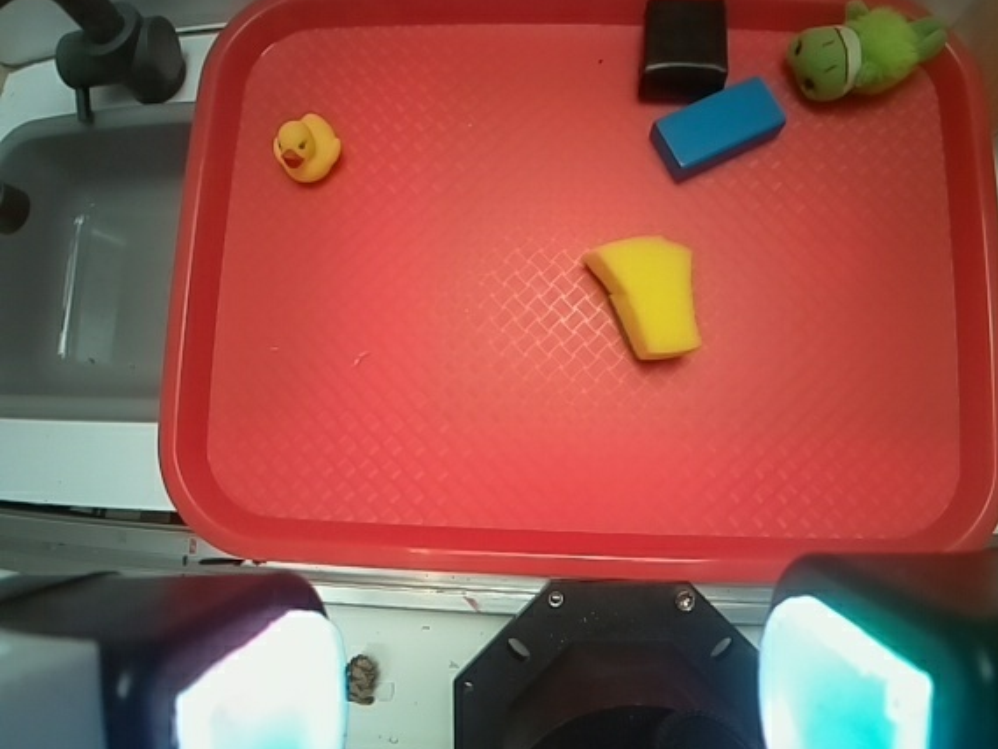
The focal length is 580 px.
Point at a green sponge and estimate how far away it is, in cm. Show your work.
Position in the image: (867, 53)
Opposite edges: (799, 89), (910, 21)
Apparent size = √((910 - 799)² + (89 - 21)²) = 130 px
Physical size ≈ 6.3 cm
Depth = focal length × physical size / apparent size = 580 × 6.3 / 130 = 28.1 cm
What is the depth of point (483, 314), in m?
0.288
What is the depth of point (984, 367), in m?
0.264
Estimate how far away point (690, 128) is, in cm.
27.8
